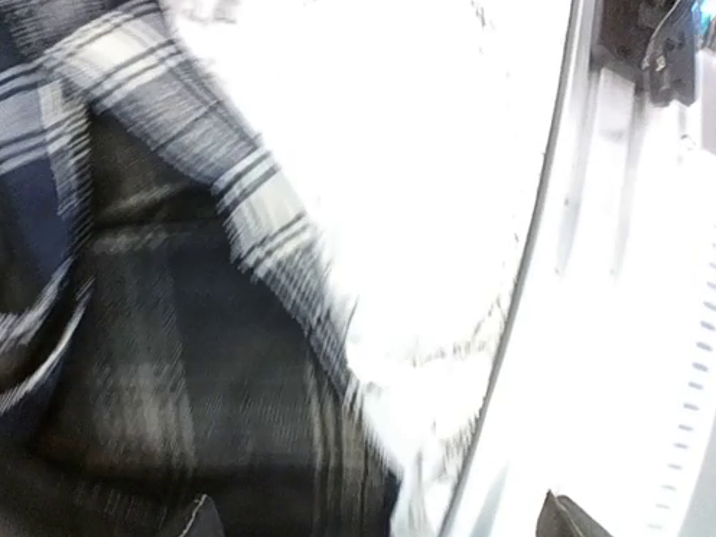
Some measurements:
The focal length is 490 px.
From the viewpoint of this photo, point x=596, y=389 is 19.1 cm away.
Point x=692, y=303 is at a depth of 20.2 cm.
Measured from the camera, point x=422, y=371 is 18.5 cm away.
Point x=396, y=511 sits 17.6 cm from the camera.
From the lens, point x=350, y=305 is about 18.7 cm away.
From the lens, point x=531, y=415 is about 18.8 cm away.
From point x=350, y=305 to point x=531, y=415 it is 8.9 cm.
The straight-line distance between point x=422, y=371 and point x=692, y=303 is 14.3 cm.
